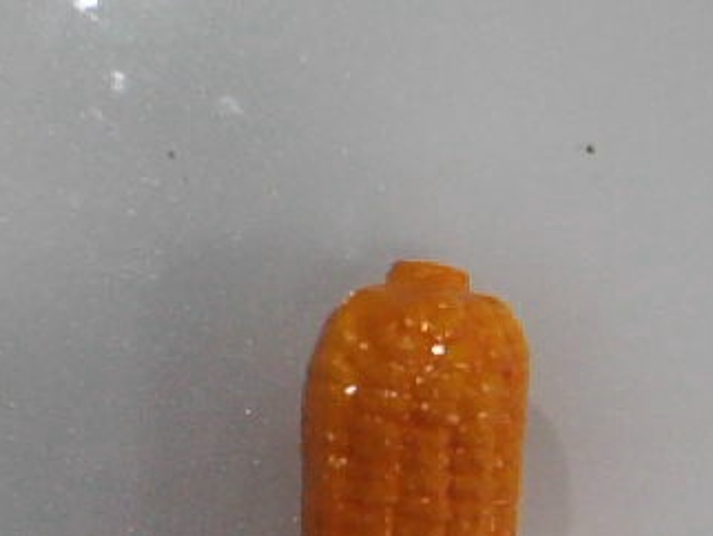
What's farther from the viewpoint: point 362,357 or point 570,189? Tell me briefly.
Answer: It's point 570,189.
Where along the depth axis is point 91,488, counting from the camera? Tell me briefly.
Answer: About 0.244 m.
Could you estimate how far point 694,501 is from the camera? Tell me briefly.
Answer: Depth: 0.240 m.
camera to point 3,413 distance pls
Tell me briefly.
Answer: That's 0.248 m.
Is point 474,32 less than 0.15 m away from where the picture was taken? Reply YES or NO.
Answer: NO
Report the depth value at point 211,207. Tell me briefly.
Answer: That's 0.259 m.
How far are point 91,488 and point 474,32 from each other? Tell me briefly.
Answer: Best guess: 0.140 m.
